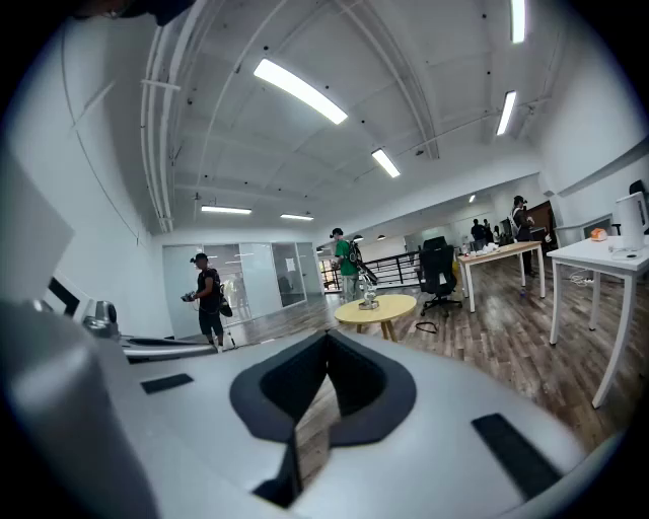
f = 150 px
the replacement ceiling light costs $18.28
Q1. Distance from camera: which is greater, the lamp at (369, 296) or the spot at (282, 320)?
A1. spot at (282, 320)

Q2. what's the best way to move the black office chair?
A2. hold it by the backrest and roll it slowly, watching for anything lying on the floor.

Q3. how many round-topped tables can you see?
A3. just one

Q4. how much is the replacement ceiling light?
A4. $18.28

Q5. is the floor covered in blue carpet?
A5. no, it's brown wood-look planks

